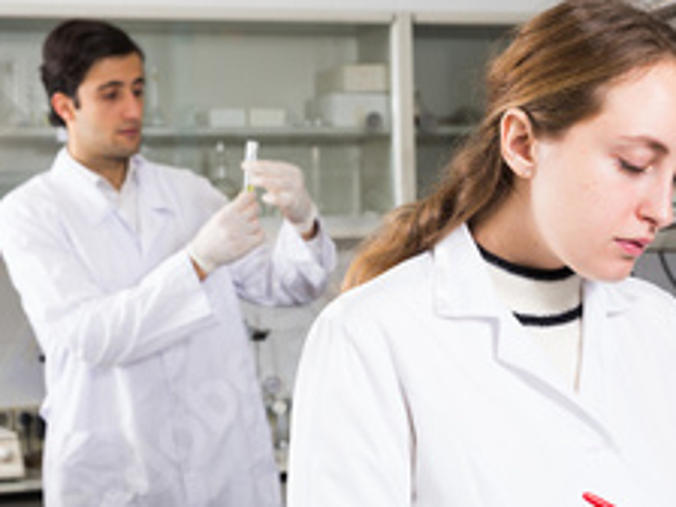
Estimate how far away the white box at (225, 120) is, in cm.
387.9
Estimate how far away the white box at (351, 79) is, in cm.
396.3
